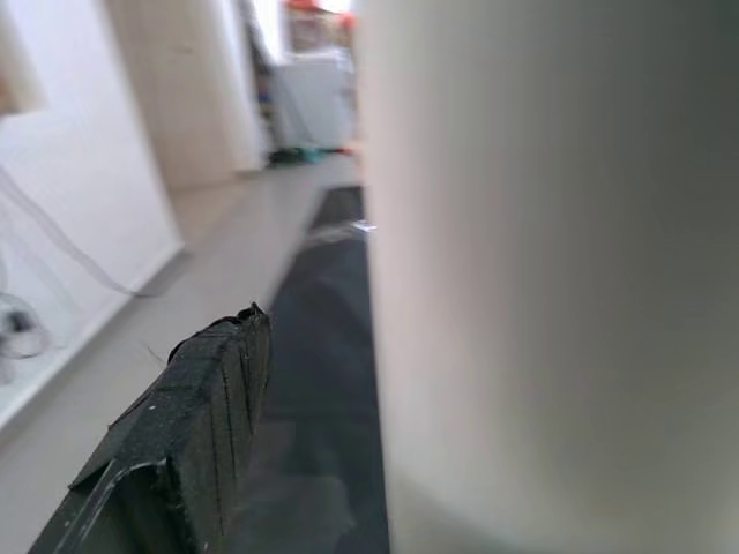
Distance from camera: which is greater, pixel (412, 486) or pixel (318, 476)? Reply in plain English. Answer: Of pixel (412, 486) and pixel (318, 476), the one farther from the camera is pixel (318, 476).
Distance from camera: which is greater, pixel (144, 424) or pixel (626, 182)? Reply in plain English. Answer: Of pixel (144, 424) and pixel (626, 182), the one farther from the camera is pixel (144, 424).
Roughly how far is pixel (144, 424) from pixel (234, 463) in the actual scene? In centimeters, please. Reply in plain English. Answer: The real-world distance between pixel (144, 424) and pixel (234, 463) is approximately 1.6 centimeters.
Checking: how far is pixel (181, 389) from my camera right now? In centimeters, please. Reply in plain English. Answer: The range from the camera to pixel (181, 389) is 7.2 centimeters.
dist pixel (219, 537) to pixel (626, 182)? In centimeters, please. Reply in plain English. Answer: The actual distance between pixel (219, 537) and pixel (626, 182) is close to 6.9 centimeters.
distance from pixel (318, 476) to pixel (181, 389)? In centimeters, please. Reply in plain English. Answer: A string stretched from pixel (318, 476) to pixel (181, 389) would measure 24.6 centimeters.
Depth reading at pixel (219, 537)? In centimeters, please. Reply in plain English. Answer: The image puts pixel (219, 537) at a depth of 6.7 centimeters.
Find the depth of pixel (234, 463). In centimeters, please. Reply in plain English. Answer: The scene depth at pixel (234, 463) is 7.5 centimeters.
